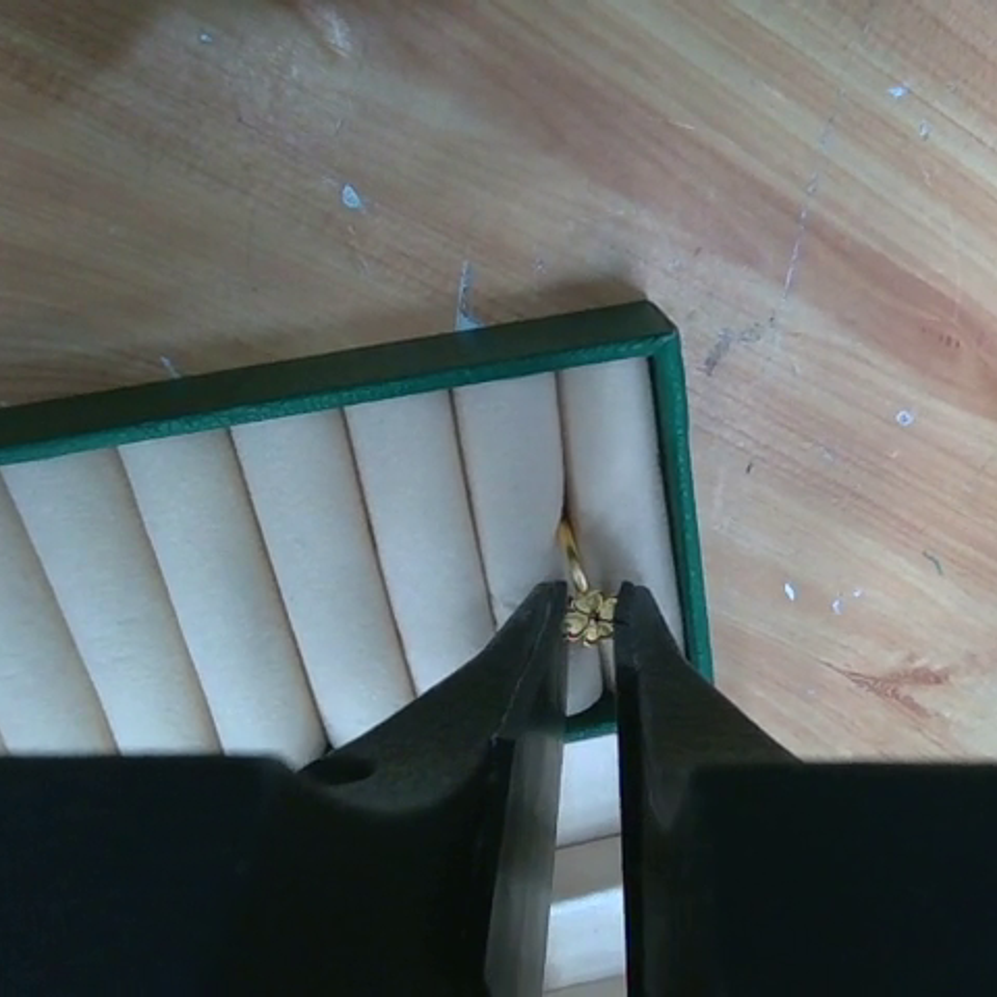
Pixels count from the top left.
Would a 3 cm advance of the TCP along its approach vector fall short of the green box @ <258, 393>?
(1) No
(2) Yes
1
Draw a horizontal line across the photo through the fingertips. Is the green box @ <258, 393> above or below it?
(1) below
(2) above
2
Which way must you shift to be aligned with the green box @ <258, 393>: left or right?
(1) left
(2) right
1
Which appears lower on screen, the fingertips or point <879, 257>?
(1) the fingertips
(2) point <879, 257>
1
